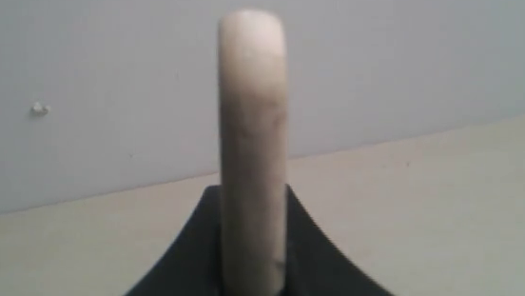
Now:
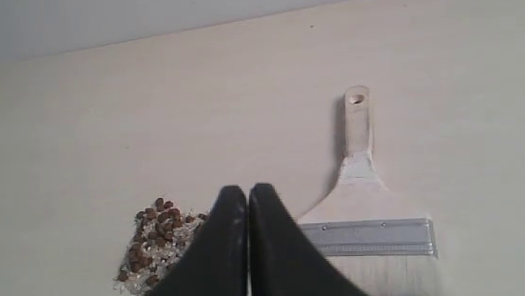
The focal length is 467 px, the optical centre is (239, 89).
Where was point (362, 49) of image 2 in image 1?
[373, 230]
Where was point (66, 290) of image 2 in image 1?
out of view
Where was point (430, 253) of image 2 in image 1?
out of view
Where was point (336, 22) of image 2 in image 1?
[323, 184]
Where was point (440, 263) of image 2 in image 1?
out of view
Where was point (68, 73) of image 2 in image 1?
out of view
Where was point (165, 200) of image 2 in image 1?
out of view
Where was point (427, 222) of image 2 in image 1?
out of view
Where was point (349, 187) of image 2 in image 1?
out of view
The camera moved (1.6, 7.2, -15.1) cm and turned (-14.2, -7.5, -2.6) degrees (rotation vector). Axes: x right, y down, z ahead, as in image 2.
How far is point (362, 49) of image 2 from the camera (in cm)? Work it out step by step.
Match in image 1: (373, 230)
Lens distortion: small
Corrected for the turn = (373, 230) rotated by (14.2, 7.5, 2.6) degrees = (431, 121)
Disparity in y = 121 - 49 = 72 px
Pixels from centre = 121 - 89 = 32 px
Depth = (focal length × move down - pixels from centre × move ahead) / disparity = (467 × 7.2 - 32 × (-15.1)) / 72 = (3362.4 - (-483.2)) / 72 = 3845.6 / 72 = 53.4 cm
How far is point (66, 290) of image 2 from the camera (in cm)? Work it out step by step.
Match in image 1: out of view, so can't triangulate
Depth by eye ≈ 38.5 cm
